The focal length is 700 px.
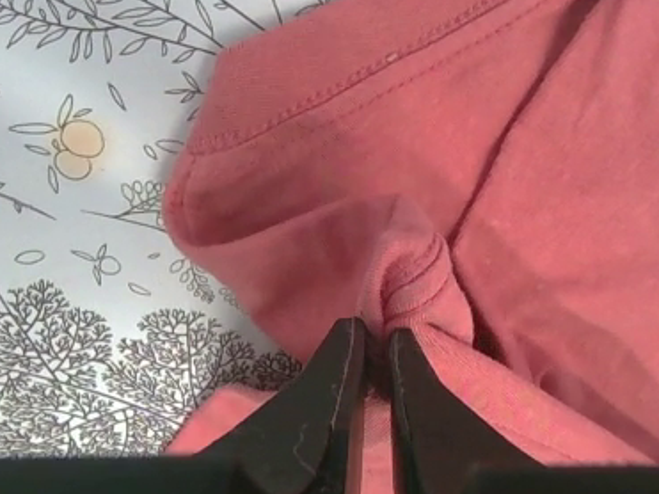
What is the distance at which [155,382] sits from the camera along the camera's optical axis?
0.216 meters

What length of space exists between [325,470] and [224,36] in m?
0.118

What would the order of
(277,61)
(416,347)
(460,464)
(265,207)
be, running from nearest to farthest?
1. (460,464)
2. (416,347)
3. (277,61)
4. (265,207)

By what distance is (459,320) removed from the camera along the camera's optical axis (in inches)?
6.58

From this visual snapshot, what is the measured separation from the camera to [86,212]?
18.5 cm

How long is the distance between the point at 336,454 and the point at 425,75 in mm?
113

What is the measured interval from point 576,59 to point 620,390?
126mm

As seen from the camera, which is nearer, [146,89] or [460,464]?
[460,464]

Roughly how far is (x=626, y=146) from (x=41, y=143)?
0.504 ft

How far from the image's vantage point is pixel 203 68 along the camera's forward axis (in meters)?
0.170

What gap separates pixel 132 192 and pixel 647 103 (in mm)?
139

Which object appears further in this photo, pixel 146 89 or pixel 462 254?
pixel 462 254

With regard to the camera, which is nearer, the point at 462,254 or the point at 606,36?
the point at 606,36

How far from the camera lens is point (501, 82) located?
7.01 inches

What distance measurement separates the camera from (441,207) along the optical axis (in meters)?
0.195

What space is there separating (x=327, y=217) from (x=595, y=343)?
0.374ft

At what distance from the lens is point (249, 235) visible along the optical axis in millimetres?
190

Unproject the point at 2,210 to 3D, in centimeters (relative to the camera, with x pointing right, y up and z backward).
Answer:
(-8.2, 0.9, -18.2)

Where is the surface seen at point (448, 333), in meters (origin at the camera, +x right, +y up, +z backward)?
(0.029, -0.021, -0.167)

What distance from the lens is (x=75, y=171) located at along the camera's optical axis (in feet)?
0.587

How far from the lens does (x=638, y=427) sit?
0.250m

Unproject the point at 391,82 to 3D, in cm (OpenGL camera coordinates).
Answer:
(1.6, 4.1, -17.3)

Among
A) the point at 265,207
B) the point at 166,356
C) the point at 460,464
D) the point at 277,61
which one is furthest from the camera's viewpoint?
the point at 166,356
